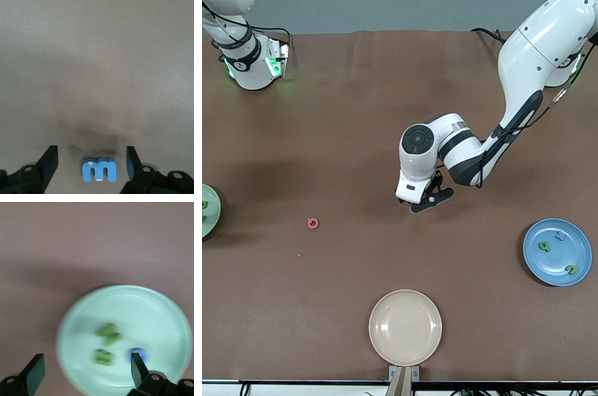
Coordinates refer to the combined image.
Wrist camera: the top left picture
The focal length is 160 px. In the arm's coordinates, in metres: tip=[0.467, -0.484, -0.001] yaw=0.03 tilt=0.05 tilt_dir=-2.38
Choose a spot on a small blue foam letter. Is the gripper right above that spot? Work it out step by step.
Small blue foam letter: pixel (99, 169)
Where the gripper would land: (91, 156)
Error right in the image: about 0.009 m
Error up in the image: about -0.012 m
Image right, in the arm's axes = (cos(yaw), sin(yaw)) = (cos(0.03), sin(0.03)) = (1.000, 0.030)
Image up, in the arm's axes = (-sin(yaw), cos(yaw)) = (-0.030, 1.000)
Move = error right * image right + error up * image up = 0.009 * (1.000, 0.030) + (-0.012) * (-0.030, 1.000) = (0.009, -0.012) m
Target = tip + move = (0.467, -0.484) + (0.009, -0.012) = (0.476, -0.496) m
Distance to move = sqrt(0.009^2 + (-0.012)^2) = 0.015 m
Lined up (within 0.02 m)? 0.015 < 0.02, so yes
